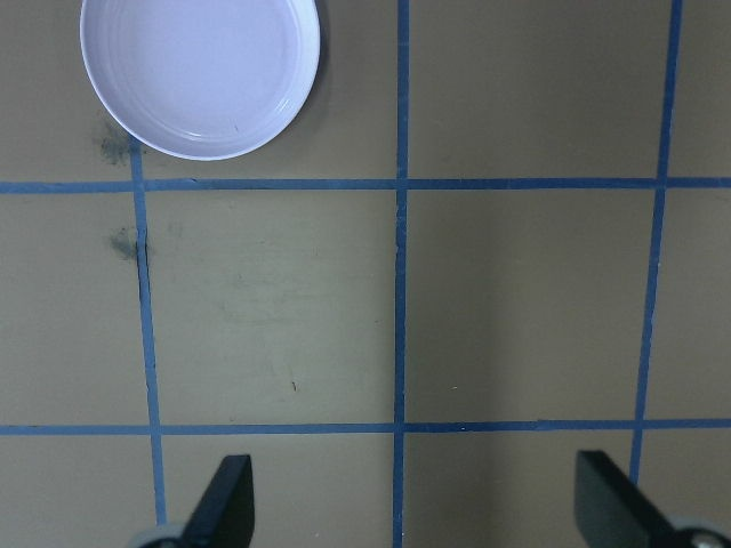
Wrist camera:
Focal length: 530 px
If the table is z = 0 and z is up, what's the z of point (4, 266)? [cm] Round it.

0 centimeters.

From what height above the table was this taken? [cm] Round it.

49 centimeters.

